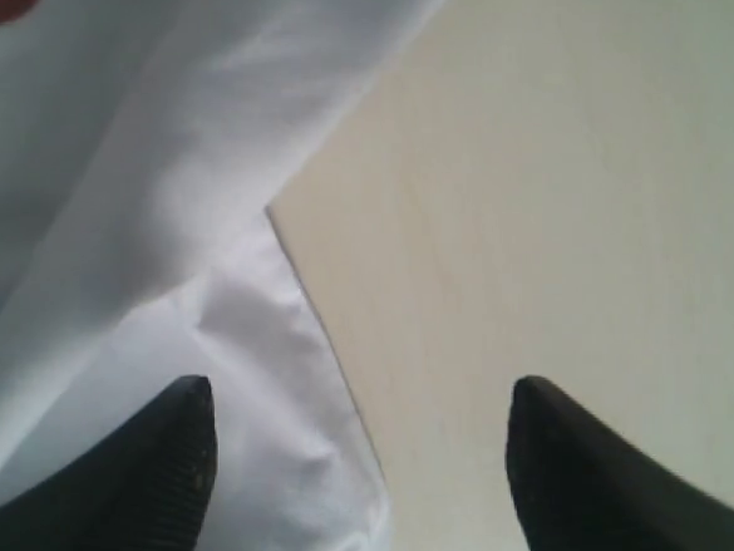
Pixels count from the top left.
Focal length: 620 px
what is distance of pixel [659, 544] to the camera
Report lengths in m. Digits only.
0.068
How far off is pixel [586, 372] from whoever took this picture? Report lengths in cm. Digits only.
20.2
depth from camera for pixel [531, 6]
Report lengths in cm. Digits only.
18.8
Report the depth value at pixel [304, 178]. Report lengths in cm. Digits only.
19.1
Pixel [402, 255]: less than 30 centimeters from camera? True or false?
true
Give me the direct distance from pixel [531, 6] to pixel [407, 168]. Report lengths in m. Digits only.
0.062
